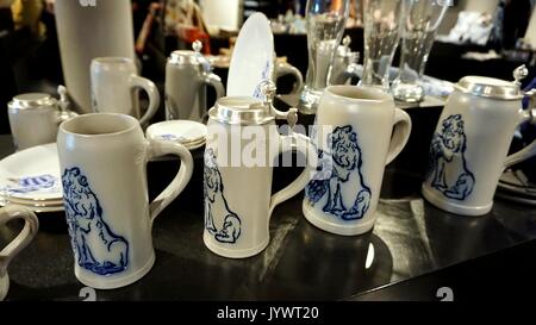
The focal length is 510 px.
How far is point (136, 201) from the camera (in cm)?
58.1
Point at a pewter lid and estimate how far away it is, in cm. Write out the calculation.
Pixel: (493, 86)
Opposite edges: (455, 87), (519, 85)
Size in the image = √((519 − 455)² + (87 − 85)²) = 64 px
True size ≈ 9.2 cm
Distance from the camera = focal length × true size ÷ size in the image = 510 × 9.2 ÷ 64 = 73.3 cm
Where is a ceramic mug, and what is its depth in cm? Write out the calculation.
Pixel: (112, 195)
Opposite edges: (111, 113), (114, 287)
Size in the image = √((114 − 111)² + (287 − 113)²) = 174 px
True size ≈ 19.3 cm
Distance from the camera = focal length × true size ÷ size in the image = 510 × 19.3 ÷ 174 = 56.6 cm
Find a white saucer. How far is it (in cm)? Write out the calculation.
Pixel: (251, 57)
Opposite edges: (242, 95), (262, 14)
Size in the image = √((262 − 242)² + (95 − 14)²) = 83 px
True size ≈ 13.2 cm
Distance from the camera = focal length × true size ÷ size in the image = 510 × 13.2 ÷ 83 = 81.1 cm
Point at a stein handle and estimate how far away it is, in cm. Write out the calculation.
Pixel: (303, 176)
Opposite edges: (270, 214), (306, 137)
Size in the image = √((306 − 270)² + (214 − 137)²) = 85 px
True size ≈ 11.0 cm
Distance from the camera = focal length × true size ÷ size in the image = 510 × 11.0 ÷ 85 = 66.0 cm
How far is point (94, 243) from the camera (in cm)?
57.4
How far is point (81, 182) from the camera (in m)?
0.546
